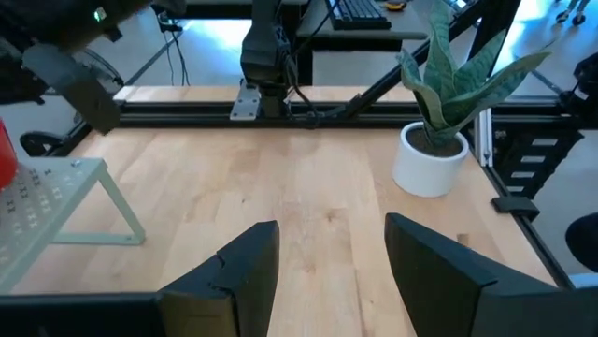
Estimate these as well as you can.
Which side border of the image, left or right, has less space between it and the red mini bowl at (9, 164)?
left
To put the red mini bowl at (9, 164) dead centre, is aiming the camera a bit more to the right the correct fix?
no
